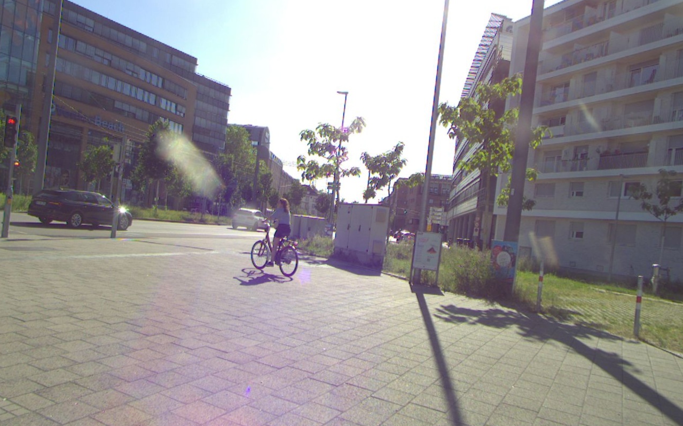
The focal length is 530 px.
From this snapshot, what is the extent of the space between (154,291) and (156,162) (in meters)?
29.0

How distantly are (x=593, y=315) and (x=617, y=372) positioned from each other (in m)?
5.38

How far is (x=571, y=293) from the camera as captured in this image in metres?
15.8

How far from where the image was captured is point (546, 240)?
45.3 metres

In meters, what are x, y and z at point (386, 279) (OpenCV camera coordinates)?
(1.10, 1.62, 13.33)

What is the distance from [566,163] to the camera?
43.0 m

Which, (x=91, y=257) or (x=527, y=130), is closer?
(x=91, y=257)

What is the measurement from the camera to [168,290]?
8.12 m

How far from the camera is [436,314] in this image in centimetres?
878

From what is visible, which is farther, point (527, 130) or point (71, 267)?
point (527, 130)

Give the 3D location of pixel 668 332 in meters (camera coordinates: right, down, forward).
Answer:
(5.79, 2.05, 9.72)

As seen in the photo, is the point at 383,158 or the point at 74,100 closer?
the point at 383,158

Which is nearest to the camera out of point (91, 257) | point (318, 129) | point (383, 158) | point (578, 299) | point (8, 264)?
point (8, 264)

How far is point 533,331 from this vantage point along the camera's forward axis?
26.5 ft

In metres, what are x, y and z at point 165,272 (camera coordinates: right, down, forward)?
(-3.46, 1.13, 10.10)

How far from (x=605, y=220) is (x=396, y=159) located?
18264mm

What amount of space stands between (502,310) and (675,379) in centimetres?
407

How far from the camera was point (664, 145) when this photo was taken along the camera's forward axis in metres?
36.5

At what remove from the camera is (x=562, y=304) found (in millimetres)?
12298

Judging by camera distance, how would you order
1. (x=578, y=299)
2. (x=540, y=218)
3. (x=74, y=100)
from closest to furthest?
1. (x=578, y=299)
2. (x=540, y=218)
3. (x=74, y=100)

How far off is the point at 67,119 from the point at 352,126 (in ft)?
204

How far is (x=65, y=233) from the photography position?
17.8 metres

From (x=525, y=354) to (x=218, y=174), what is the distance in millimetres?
41632
